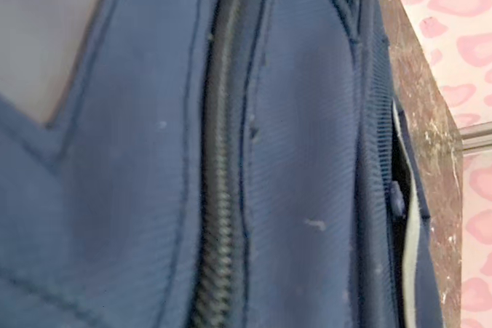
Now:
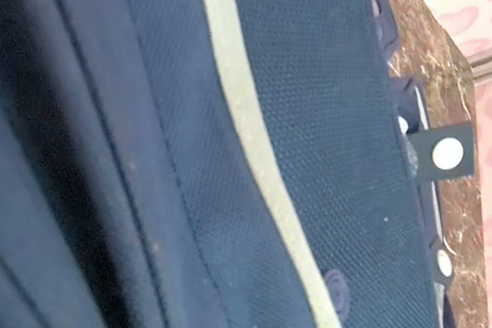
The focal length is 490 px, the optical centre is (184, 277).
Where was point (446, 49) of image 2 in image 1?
[445, 119]
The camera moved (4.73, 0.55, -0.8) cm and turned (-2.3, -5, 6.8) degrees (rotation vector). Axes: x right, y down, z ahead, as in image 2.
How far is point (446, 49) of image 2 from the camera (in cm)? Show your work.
Same point in image 1: (445, 119)
Lens distortion: small, but non-square pixels can throw off triangulation
Depth ≈ 67.2 cm
